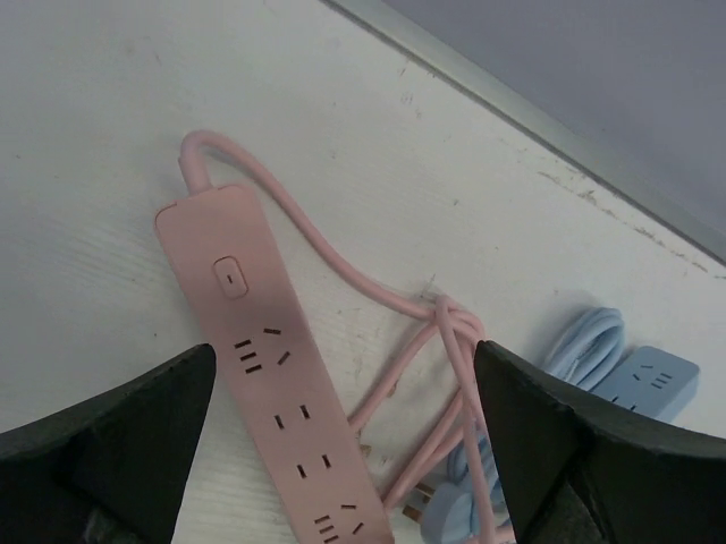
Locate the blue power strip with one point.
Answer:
(652, 380)

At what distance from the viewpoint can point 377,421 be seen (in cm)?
26.8

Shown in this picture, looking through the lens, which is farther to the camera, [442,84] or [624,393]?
[624,393]

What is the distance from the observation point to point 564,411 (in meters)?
0.09

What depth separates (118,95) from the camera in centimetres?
22.0

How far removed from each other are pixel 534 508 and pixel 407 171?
218mm

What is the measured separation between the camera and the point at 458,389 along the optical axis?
28.9cm

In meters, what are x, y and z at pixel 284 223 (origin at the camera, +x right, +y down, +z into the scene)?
(-0.049, -0.029, 0.251)

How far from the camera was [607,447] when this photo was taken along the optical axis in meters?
0.07

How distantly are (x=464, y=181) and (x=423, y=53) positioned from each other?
90 millimetres

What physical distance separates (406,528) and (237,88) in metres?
0.28

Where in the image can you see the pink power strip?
(267, 375)

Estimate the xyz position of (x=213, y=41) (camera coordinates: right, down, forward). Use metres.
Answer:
(-0.085, -0.128, 0.239)

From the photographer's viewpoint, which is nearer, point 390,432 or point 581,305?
point 390,432

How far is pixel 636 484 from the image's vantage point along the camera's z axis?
0.207 ft

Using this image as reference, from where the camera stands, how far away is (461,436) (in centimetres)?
28.7

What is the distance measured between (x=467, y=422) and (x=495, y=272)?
102mm

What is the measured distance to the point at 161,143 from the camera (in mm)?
227

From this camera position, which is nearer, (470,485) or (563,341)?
(470,485)
